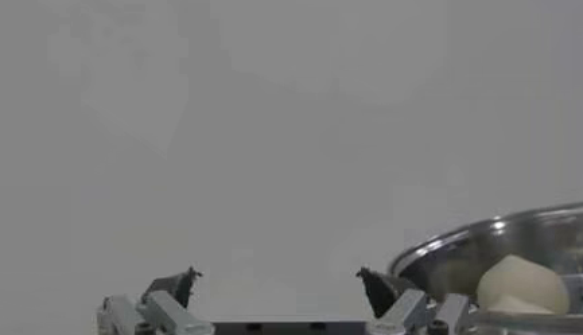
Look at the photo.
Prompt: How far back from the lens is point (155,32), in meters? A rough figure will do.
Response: 0.62

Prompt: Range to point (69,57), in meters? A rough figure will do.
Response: 0.60

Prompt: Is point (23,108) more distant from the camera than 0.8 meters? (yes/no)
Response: No.

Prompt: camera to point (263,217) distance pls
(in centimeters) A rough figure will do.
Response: 64

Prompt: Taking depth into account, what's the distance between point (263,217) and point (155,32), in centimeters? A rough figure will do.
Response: 30

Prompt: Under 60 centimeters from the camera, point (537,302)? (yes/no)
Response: Yes.

